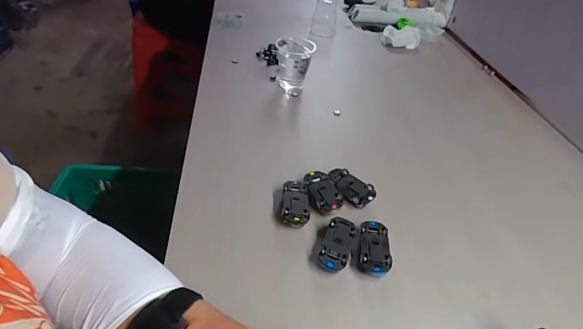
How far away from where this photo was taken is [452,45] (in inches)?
31.35

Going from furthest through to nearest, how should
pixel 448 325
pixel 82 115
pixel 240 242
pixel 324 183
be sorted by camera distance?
pixel 82 115 > pixel 324 183 > pixel 240 242 > pixel 448 325

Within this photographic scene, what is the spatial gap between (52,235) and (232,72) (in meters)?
0.469

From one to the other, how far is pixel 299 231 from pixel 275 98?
30.0 cm

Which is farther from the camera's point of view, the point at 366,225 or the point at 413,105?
the point at 413,105

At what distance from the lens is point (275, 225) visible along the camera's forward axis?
40.2 cm

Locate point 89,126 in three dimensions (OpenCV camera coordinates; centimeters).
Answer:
(-89.5, -16.9, 158.7)

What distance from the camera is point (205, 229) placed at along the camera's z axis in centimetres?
39.2

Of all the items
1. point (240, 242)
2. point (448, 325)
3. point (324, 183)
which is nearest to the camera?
point (448, 325)

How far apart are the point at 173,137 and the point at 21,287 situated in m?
1.369

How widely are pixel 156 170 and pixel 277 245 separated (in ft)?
2.014

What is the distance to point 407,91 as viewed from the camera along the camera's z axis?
0.672 meters

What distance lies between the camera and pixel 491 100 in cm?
66.3

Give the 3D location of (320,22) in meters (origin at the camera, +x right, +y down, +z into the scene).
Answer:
(0.066, -0.330, 0.833)

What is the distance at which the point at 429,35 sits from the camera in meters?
0.843

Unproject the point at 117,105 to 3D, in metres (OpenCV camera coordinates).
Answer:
(-0.814, -0.279, 1.679)

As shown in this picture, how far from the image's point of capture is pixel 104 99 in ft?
5.567

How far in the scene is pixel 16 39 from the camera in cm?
205.4

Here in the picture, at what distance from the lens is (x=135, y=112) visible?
169.9 cm

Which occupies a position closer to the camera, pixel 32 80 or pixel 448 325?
pixel 448 325

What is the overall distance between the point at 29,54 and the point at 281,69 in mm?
2077

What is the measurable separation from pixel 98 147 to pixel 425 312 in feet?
5.018

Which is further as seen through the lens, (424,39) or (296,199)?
(424,39)
